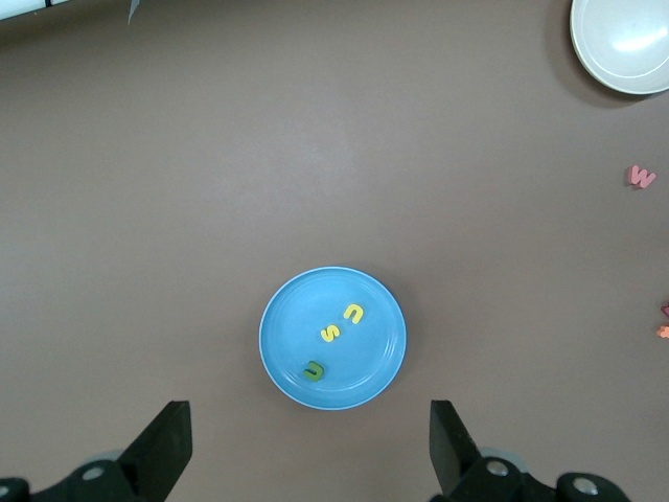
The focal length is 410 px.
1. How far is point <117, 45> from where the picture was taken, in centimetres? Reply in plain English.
Seen from the camera, point <117, 45> lies at a depth of 52.1cm.
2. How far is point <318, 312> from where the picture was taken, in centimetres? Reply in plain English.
Looking through the camera, point <318, 312> is about 55.9cm away.
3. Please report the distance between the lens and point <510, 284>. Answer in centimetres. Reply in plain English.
Point <510, 284> is at a depth of 57.0cm.
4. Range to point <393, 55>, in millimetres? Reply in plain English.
Relative to the camera, point <393, 55> sits at a depth of 534mm.
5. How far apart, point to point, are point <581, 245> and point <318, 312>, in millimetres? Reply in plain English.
The distance of point <581, 245> from point <318, 312> is about 382mm.
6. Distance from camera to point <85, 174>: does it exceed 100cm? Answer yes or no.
no
